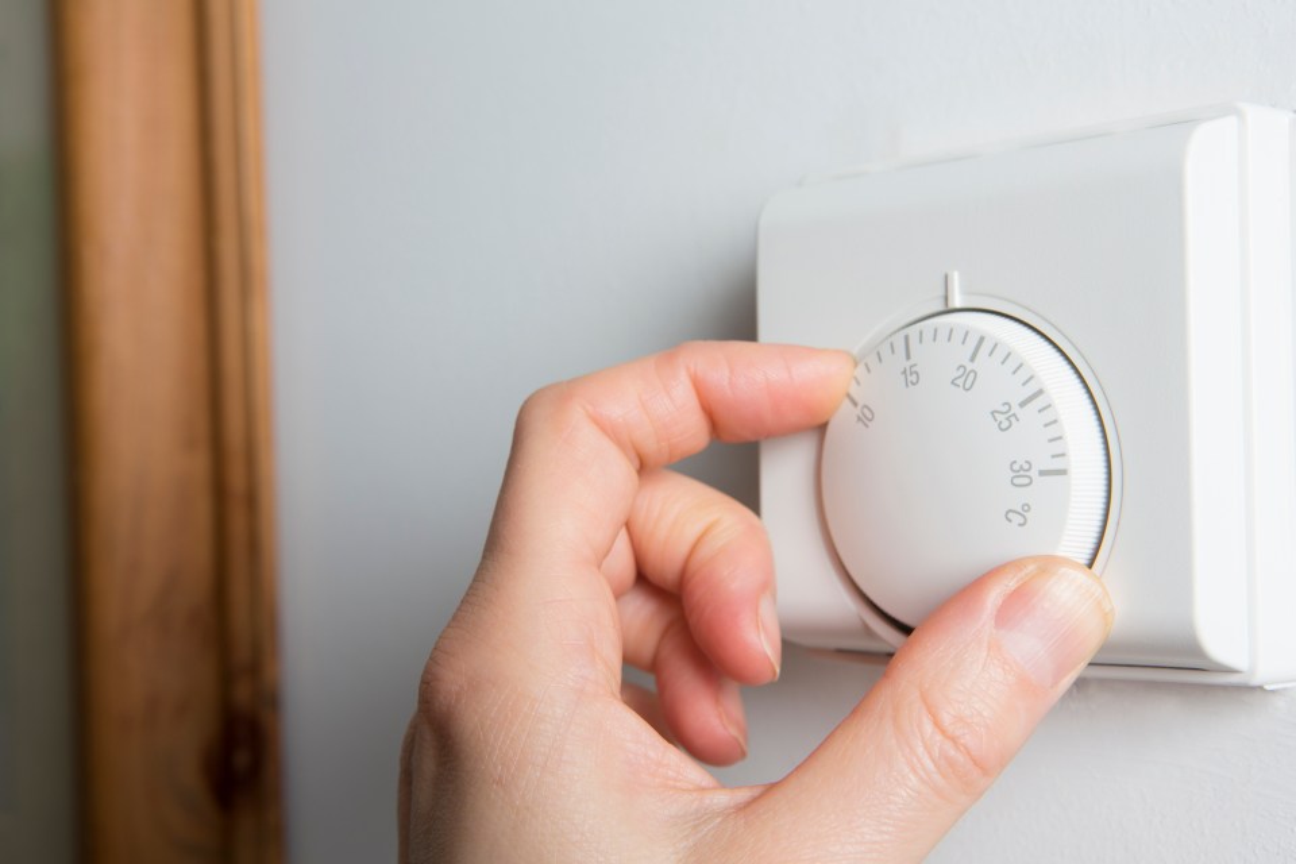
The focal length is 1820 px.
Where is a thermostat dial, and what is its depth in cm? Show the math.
Location: (960, 461)
Endpoints: (849, 574), (1065, 355)
Span in the image = √((1065 - 849)² + (574 - 355)²) = 308 px
True span ≈ 4.7 cm
Distance from the camera = focal length · true span / span in the image = 1820 · 4.7 / 308 = 27.8 cm
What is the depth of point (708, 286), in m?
0.351
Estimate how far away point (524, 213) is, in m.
0.383
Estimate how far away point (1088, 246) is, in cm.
27.2
